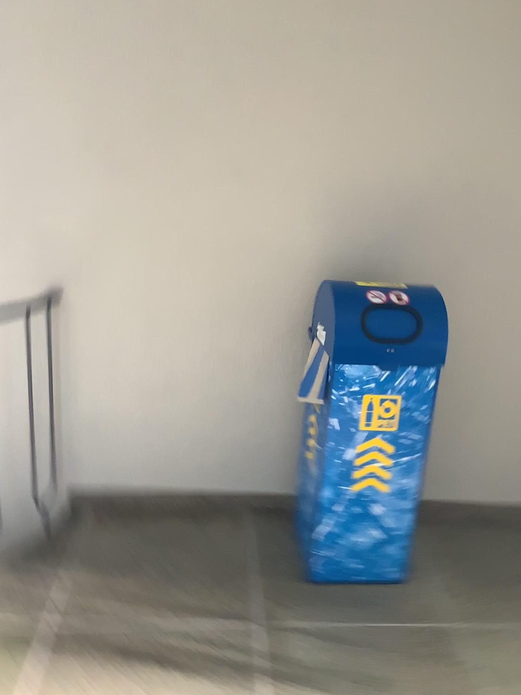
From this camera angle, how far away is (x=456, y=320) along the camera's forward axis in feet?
8.11

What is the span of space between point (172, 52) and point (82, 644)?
1989 mm

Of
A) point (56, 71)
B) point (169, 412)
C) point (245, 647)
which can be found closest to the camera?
point (245, 647)

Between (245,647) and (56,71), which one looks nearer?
(245,647)

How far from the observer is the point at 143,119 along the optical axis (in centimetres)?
217

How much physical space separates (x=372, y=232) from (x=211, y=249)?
0.63 metres

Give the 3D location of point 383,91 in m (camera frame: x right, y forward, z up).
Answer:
(0.45, 2.20, 0.93)

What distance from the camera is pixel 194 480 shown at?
2604mm

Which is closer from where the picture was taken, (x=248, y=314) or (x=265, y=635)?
(x=265, y=635)

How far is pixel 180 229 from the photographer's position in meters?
2.30

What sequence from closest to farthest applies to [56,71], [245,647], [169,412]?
1. [245,647]
2. [56,71]
3. [169,412]

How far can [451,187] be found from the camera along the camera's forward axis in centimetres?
232

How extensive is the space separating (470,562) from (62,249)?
200 centimetres

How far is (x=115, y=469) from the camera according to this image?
2558 mm

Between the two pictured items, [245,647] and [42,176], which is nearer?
[245,647]

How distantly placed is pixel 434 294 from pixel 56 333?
4.71 ft

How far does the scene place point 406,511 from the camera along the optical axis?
2.13 meters

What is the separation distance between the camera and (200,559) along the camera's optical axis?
2.31 metres

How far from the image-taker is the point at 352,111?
222 centimetres

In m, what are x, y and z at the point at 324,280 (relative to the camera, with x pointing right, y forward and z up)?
(0.25, 2.35, 0.26)

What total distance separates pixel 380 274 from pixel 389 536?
39.3 inches

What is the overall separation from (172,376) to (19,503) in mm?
862

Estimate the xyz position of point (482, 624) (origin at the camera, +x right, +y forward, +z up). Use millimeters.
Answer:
(748, 2031, -933)
